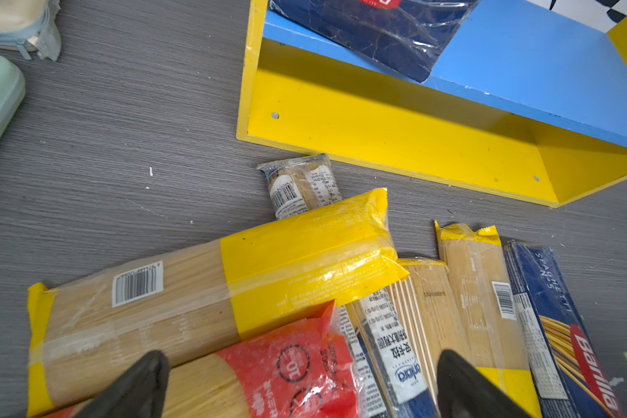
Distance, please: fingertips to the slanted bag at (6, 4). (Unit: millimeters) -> I estimate 412 millimeters.
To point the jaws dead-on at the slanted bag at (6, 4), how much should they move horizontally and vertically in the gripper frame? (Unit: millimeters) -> It's 283 millimeters to the left and 132 millimeters up in the gripper's frame.
